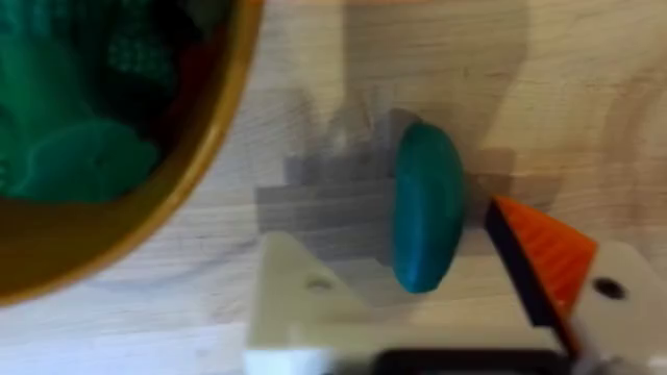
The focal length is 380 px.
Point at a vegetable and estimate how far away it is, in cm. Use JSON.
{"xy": [426, 206], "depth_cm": 15.1}
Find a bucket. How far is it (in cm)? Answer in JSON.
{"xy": [156, 198], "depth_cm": 6.8}
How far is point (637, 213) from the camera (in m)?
0.214
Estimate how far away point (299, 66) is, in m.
0.151
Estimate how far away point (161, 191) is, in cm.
6.9
